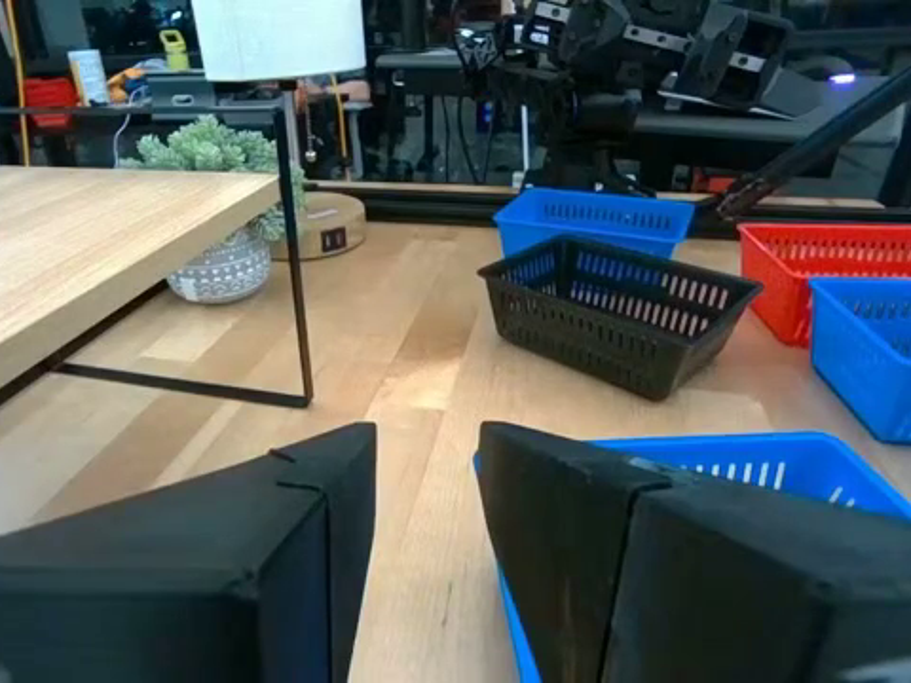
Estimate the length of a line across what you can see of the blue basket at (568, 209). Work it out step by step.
Actual size ≈ 18.1 cm
Edge pixels: (496, 221), (687, 223)
Apparent size = sqrt((687 - 496)^2 + (223 - 221)^2) = 191 px
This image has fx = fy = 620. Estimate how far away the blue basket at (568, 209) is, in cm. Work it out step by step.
Distance from the camera = focal length * actual size / apparent size = 620 * 18.1 / 191 = 58.8 cm
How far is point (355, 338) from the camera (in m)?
0.53
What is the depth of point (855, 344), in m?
0.39
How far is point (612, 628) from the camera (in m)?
0.07
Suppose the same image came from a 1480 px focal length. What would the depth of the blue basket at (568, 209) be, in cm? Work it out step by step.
Distance from the camera = focal length * actual size / apparent size = 1480 * 18.1 / 191 = 140.3 cm
